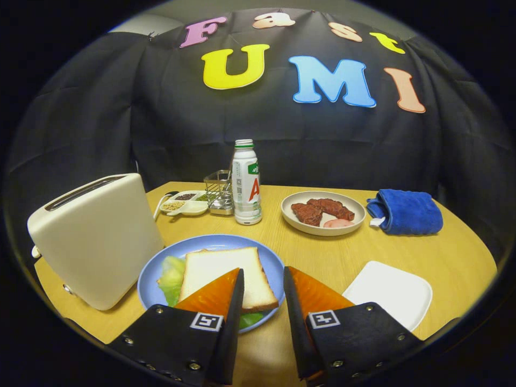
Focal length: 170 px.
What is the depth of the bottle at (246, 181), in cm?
34.0
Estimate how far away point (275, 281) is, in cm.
19.7
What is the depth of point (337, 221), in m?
0.36
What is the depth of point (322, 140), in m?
0.61
